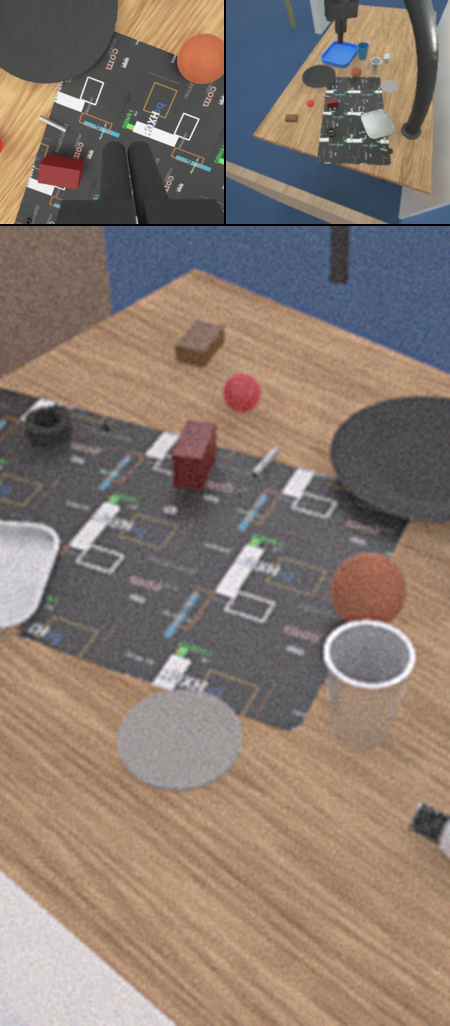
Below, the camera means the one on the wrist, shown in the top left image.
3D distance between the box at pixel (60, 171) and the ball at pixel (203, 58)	25.5 cm
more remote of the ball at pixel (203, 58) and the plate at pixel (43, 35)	The plate
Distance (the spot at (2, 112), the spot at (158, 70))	25.5 cm
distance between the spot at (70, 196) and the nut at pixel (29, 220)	8.6 cm
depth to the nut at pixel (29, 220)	46.6 cm
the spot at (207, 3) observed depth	38.0 cm
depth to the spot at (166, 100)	41.2 cm
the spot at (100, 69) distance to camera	40.6 cm
